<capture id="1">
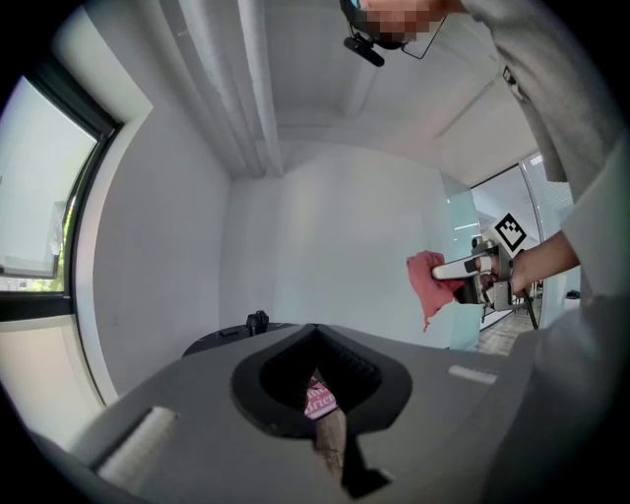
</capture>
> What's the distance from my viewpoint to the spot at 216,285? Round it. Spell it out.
One hundred fifteen centimetres.
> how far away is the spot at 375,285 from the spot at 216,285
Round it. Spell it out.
One hundred forty-two centimetres.
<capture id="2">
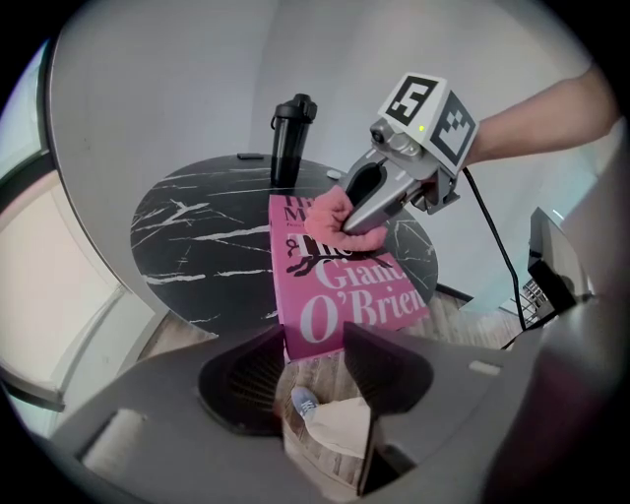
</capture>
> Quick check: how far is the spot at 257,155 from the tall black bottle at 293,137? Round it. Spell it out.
Forty centimetres.
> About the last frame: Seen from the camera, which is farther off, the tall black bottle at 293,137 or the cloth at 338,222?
The tall black bottle.
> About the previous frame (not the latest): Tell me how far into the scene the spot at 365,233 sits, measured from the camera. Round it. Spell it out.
One hundred thirty-three centimetres.
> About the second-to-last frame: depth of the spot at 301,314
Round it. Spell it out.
One hundred nineteen centimetres.
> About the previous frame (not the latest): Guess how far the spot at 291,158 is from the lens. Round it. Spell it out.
One hundred forty-four centimetres.
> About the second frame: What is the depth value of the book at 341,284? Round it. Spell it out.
Fourteen centimetres.
